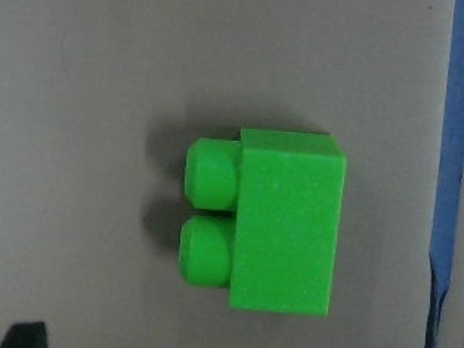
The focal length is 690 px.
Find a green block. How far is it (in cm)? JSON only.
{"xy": [269, 222], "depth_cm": 25.0}
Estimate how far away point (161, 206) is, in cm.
28.6
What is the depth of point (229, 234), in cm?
25.8
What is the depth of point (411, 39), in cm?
27.0
